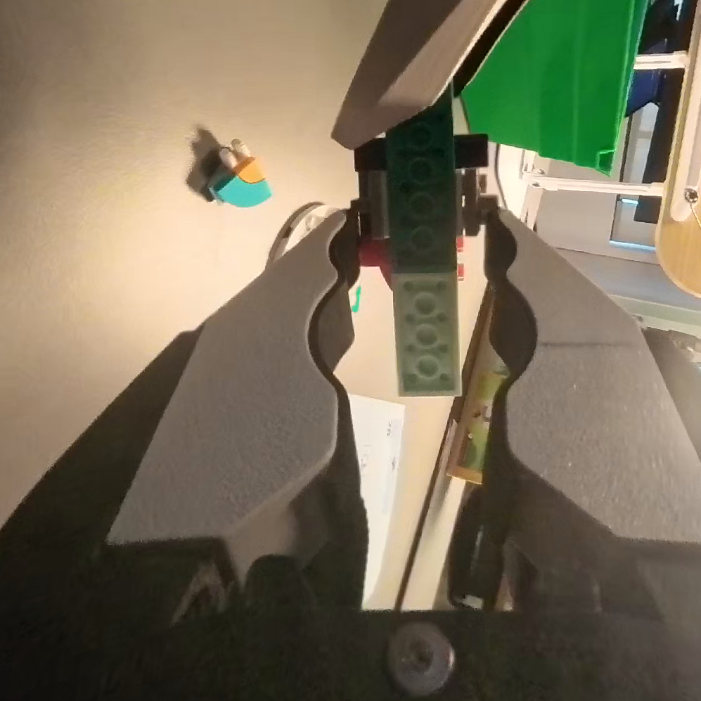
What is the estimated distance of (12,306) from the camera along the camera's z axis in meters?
0.130

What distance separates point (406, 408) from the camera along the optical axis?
39.2cm

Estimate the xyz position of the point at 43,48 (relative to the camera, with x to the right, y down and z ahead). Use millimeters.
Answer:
(-62, -64, 117)

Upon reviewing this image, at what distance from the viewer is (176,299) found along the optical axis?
0.564 feet

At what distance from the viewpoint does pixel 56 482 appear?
0.079 meters

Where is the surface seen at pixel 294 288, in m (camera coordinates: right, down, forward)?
(-0.009, -0.013, 0.106)

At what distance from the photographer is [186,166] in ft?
0.524

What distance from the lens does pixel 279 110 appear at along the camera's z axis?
18.9 cm

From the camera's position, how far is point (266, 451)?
79mm

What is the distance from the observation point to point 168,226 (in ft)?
0.529

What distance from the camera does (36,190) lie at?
0.126 metres
